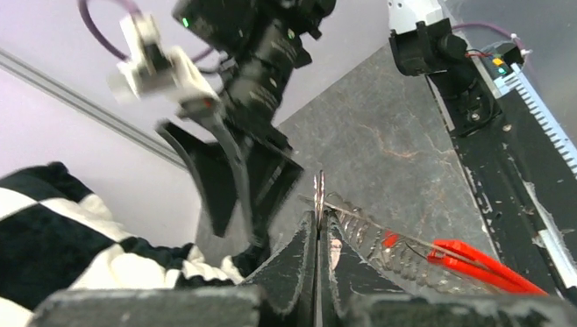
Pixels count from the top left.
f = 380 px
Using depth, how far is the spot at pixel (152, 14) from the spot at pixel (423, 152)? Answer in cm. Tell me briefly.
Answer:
65 centimeters or so.
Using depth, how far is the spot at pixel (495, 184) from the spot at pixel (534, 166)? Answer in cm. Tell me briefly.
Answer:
5 centimeters or so.
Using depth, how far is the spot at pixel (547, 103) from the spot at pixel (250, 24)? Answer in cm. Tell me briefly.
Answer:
40 centimeters or so.
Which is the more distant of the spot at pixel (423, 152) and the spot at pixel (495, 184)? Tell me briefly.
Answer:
That would be the spot at pixel (423, 152).
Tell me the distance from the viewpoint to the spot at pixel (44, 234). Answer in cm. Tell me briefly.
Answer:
It's roughly 62 centimeters from the lens.
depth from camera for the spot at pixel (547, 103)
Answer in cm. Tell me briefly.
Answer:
Its depth is about 47 centimeters.
